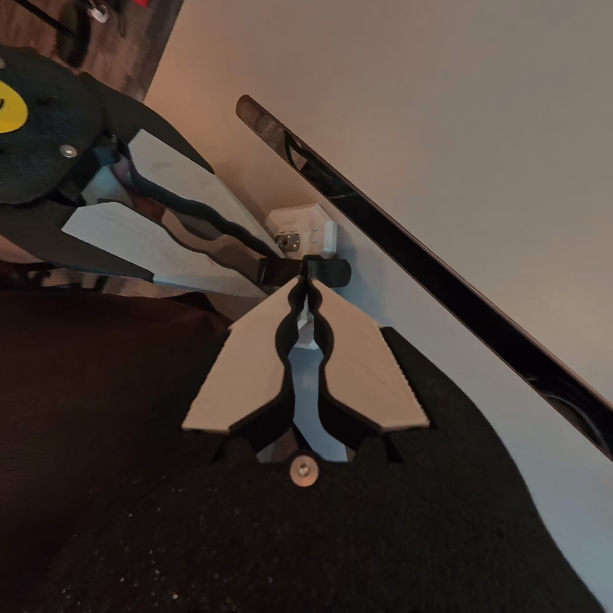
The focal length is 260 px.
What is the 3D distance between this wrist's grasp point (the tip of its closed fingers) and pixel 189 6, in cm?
36.2

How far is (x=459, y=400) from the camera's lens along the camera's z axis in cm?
7.1

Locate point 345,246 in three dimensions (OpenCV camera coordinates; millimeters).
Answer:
(31, -48, 203)

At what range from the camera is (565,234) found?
141mm

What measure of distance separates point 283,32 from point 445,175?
197mm

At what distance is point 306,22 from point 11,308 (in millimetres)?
309

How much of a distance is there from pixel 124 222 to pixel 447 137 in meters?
0.198

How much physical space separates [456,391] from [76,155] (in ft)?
0.595

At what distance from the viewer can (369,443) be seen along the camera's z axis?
0.196ft

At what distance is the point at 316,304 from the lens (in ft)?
0.385

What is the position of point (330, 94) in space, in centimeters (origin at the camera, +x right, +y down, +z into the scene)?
(1.9, -16.9, 20.5)

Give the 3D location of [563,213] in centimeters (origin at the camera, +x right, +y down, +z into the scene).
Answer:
(14.1, -5.1, 14.1)

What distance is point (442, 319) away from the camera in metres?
0.171

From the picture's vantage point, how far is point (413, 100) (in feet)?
0.579

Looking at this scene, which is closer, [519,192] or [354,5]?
[519,192]

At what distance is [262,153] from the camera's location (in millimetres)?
240

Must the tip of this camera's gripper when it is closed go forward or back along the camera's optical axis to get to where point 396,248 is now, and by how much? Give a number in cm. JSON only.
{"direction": "forward", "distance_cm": 3.5}

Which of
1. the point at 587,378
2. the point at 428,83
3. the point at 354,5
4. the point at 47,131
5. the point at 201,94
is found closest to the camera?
the point at 47,131

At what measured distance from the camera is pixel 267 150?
0.237 metres

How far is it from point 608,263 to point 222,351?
19.5cm

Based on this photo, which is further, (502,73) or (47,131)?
(502,73)

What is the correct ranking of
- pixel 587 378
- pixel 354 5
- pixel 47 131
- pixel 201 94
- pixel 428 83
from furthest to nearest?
pixel 201 94 → pixel 354 5 → pixel 428 83 → pixel 587 378 → pixel 47 131

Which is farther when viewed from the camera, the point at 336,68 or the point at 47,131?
the point at 336,68

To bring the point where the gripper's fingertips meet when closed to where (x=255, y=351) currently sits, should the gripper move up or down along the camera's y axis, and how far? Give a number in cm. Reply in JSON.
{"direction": "down", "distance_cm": 2.9}

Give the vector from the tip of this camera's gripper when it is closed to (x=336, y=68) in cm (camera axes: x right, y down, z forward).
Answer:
(2.4, -17.3, 5.0)

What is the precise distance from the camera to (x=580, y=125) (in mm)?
137

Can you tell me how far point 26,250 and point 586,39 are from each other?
291 millimetres
